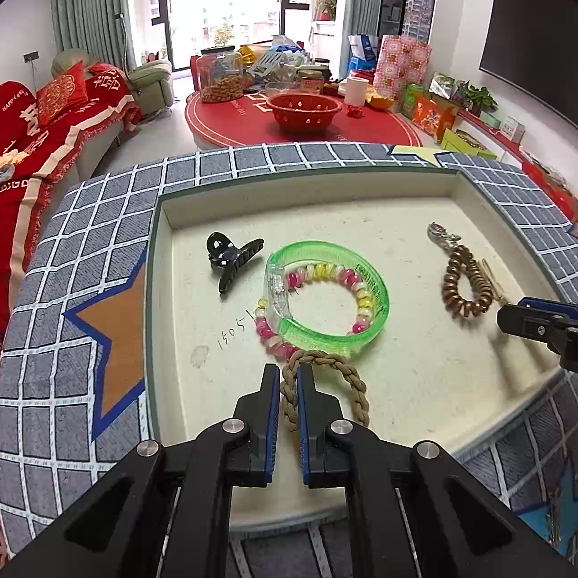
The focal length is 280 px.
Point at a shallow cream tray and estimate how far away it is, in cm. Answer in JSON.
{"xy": [444, 379], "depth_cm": 14.3}
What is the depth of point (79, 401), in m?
0.13
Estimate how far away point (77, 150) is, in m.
0.79
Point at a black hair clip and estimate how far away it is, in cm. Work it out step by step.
Pixel: (230, 258)
Opposite edges: (208, 239), (242, 266)
Size in pixels = sqrt((242 - 208)^2 + (266 - 239)^2) = 43 px
True size ≈ 2.8 cm
Depth = focal length * true size / size in pixels = 280 * 2.8 / 43 = 18.2 cm
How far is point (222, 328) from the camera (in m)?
0.16
